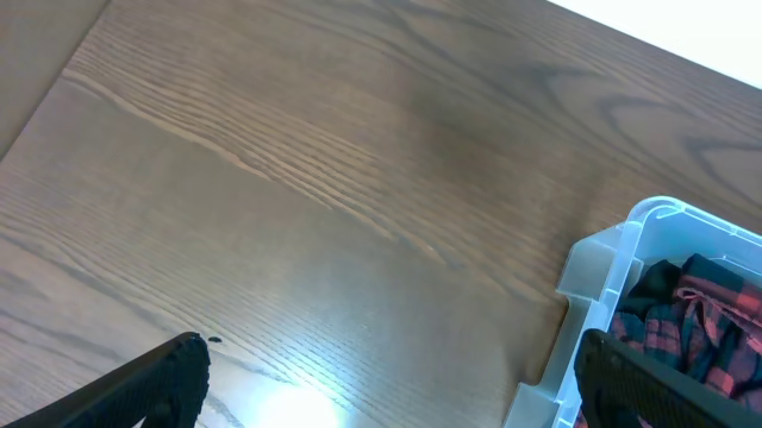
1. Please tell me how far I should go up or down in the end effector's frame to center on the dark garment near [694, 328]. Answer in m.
Shift 0.16 meters down.
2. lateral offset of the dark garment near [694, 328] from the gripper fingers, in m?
0.27 meters right, more or less.
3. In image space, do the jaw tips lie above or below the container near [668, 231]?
The jaw tips appear below the container near [668, 231] in the image.
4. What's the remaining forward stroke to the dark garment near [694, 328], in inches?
7 inches ahead.
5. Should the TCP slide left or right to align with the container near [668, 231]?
Right!
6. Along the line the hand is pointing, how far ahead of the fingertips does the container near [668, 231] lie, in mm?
Around 219 millimeters to go.
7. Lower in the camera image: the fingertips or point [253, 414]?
In the camera image, point [253, 414] appears lower than the fingertips.
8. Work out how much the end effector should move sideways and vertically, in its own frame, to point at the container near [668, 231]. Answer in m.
It's 0.25 meters right and 0.09 meters down.
